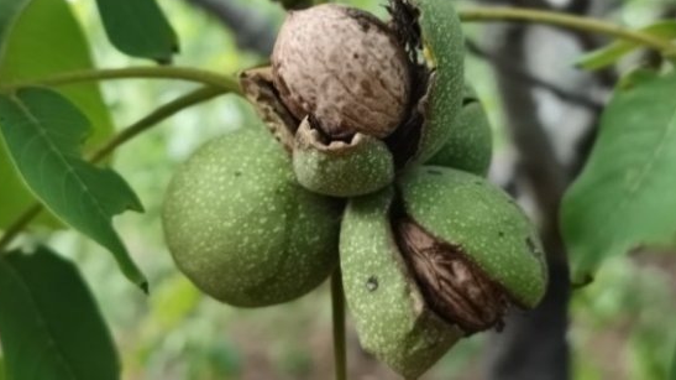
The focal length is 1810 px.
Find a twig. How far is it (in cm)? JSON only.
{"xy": [94, 159], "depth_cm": 45.2}
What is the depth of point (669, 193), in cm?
44.1
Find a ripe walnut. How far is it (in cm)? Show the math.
Location: (341, 71)
Edges: (283, 24), (403, 119)
Size in the image = sqrt((403 - 283)^2 + (119 - 24)^2) = 153 px
True size ≈ 3.3 cm
Distance = focal length * true size / size in the image = 1810 * 3.3 / 153 = 39.0 cm
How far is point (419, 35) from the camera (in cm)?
39.2
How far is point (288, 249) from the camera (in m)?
0.409
